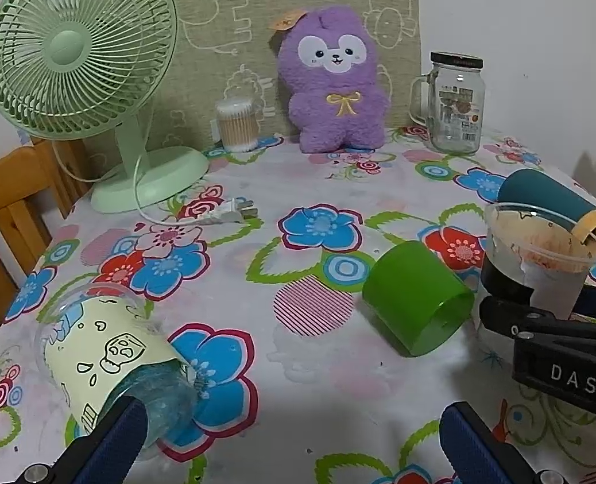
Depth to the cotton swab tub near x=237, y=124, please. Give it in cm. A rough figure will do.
Estimated at 48 cm.
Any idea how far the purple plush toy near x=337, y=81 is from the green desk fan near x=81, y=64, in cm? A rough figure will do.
30 cm or so.
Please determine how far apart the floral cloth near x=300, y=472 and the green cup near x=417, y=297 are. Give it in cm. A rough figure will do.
I'd say 11 cm.
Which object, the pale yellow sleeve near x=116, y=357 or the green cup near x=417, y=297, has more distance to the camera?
The green cup.
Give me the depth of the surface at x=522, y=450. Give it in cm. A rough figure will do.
About 13 cm from the camera.
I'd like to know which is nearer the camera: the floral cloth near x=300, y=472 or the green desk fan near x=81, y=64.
I'd say the floral cloth.
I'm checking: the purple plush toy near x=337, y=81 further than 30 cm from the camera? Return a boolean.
true
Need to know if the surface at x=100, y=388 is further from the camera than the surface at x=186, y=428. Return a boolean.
false
